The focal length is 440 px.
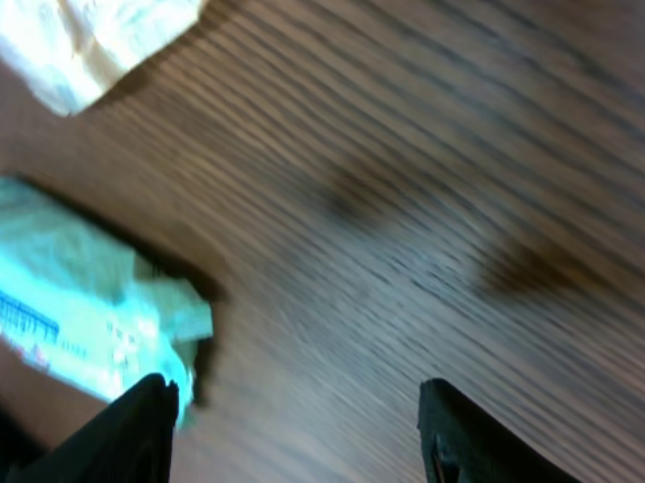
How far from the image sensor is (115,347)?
0.488 feet

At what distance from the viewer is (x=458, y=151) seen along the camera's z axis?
0.326 feet

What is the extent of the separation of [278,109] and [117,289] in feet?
0.254

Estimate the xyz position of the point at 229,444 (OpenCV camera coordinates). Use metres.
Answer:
(-0.041, 0.090, 0.191)

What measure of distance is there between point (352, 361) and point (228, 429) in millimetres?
81

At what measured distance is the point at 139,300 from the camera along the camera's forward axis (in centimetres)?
13.5

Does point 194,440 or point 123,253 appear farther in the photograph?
point 194,440

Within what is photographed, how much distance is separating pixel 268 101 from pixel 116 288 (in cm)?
7.8

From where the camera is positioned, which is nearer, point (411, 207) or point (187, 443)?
point (411, 207)

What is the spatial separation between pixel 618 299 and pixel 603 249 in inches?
0.49

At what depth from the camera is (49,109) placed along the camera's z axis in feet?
0.505

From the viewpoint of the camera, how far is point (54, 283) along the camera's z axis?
144 millimetres

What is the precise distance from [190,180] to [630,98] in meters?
0.114

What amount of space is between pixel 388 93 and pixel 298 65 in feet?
0.079

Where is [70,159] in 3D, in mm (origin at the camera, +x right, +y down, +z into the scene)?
(-95, -31, 160)

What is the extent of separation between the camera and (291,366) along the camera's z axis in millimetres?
153

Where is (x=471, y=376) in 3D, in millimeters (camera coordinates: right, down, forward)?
(41, 37, 122)

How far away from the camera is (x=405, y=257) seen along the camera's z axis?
0.379 ft

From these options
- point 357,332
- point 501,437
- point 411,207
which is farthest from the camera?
point 357,332

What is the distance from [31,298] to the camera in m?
0.152

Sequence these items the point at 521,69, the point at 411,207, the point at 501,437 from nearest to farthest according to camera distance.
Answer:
the point at 501,437, the point at 521,69, the point at 411,207

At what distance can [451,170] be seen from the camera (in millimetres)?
102

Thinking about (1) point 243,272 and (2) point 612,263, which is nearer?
(2) point 612,263
